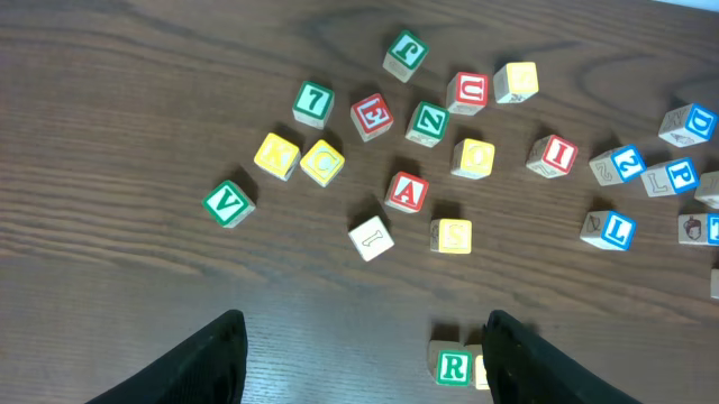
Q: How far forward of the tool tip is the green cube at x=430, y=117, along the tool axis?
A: 267 millimetres
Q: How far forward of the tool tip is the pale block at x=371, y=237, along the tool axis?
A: 205 millimetres
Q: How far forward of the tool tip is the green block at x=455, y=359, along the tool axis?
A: 156 millimetres
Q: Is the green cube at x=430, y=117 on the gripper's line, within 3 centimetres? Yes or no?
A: No
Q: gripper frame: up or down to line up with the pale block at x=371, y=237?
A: Down
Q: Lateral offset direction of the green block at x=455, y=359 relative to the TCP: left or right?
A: Right
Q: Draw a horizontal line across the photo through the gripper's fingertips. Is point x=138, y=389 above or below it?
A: Below
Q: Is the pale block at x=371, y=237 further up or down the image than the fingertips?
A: Up
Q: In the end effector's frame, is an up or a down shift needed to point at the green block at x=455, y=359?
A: Down
